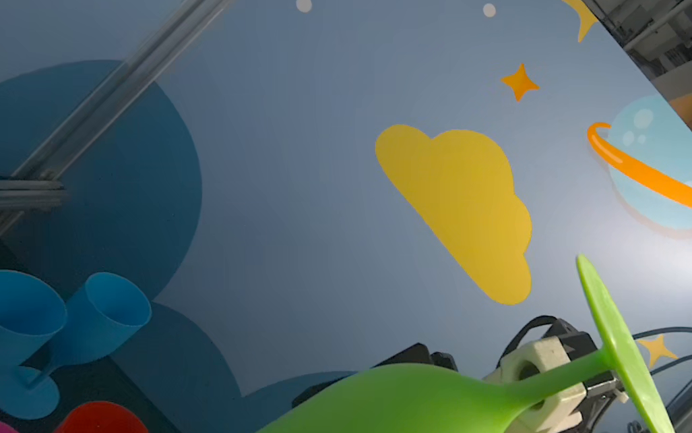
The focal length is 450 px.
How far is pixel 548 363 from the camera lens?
0.673ft

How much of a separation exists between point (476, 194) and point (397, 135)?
6.38 inches

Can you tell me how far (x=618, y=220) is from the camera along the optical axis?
0.69 m

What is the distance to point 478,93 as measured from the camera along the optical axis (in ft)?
2.35

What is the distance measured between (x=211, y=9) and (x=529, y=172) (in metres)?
0.57

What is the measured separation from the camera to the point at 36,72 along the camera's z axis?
0.71 meters

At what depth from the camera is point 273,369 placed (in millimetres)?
830

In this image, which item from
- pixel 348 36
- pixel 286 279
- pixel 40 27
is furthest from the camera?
pixel 286 279

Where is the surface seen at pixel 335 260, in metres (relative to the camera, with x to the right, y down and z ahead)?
(-0.008, 0.070, 0.792)

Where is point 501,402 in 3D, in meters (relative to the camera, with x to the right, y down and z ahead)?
(0.062, 0.069, 0.172)

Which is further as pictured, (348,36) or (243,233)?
(243,233)

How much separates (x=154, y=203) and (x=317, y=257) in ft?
0.92

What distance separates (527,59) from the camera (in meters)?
0.70

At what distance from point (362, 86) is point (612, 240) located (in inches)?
19.16

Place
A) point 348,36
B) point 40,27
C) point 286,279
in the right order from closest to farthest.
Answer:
1. point 40,27
2. point 348,36
3. point 286,279

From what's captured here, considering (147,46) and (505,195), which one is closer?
(505,195)

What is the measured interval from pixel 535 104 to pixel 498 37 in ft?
0.40

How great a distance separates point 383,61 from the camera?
0.74m

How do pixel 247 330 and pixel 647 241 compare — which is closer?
pixel 647 241

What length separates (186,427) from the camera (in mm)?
868

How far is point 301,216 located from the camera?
79.7cm

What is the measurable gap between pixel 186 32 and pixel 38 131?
0.26 metres

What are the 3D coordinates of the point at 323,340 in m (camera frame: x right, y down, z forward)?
(-0.027, 0.196, 0.809)
